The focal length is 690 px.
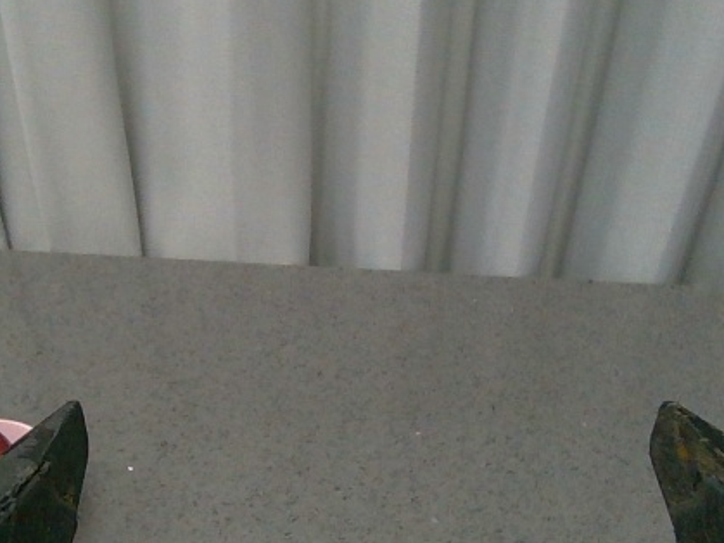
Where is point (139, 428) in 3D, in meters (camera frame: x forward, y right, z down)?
(0.491, -0.163, 0.114)

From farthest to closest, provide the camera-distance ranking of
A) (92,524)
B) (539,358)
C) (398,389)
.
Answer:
(539,358) → (398,389) → (92,524)

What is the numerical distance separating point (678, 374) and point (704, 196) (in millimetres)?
214

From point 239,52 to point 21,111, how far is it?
209 mm

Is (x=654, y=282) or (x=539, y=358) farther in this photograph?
(x=654, y=282)

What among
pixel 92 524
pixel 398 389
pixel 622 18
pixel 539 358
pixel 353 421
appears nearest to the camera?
pixel 92 524

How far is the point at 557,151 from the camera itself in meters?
0.670

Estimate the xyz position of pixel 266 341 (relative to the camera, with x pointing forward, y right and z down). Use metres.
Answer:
(0.588, -0.082, 0.060)

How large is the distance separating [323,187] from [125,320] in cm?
23.5

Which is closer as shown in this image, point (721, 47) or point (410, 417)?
point (410, 417)

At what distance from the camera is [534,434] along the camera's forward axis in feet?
1.680

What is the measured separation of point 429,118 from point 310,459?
1.099 feet

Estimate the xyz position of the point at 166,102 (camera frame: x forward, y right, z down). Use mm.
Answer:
(627, -183, -158)

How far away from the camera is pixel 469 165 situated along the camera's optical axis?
27.54 inches

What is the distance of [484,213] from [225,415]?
1.143 ft

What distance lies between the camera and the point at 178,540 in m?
0.414

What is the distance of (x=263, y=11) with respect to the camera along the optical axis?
0.578 m

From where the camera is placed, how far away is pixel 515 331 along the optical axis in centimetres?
62.3

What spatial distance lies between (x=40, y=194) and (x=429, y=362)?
1.344 feet

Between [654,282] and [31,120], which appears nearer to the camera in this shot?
[31,120]

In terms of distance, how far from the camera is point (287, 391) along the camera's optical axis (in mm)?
535

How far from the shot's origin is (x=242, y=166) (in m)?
0.655

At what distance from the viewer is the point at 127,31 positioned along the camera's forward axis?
1.960 ft
